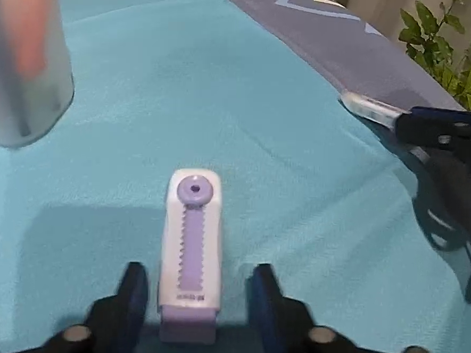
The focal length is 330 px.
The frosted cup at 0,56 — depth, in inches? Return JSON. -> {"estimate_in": 4.7}
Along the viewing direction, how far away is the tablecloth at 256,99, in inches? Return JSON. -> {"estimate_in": 8.0}
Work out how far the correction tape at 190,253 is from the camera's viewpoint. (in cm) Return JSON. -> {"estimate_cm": 12.3}
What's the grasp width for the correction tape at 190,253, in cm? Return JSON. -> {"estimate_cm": 2.3}
